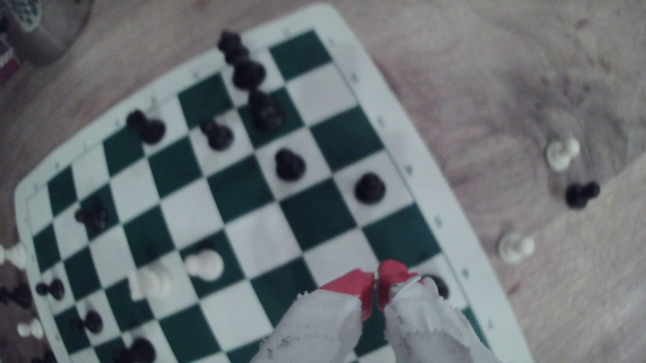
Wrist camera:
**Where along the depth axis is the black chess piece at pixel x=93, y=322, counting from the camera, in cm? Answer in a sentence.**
The depth of the black chess piece at pixel x=93, y=322 is 22.6cm.

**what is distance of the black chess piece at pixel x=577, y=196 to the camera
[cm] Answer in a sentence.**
The camera is separated from the black chess piece at pixel x=577, y=196 by 22.1cm.

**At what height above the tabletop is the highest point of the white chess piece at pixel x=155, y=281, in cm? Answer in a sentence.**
The top of the white chess piece at pixel x=155, y=281 is 3.4cm above the tabletop.

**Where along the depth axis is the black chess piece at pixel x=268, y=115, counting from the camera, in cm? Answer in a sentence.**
From where the picture was taken, the black chess piece at pixel x=268, y=115 is about 24.6cm away.

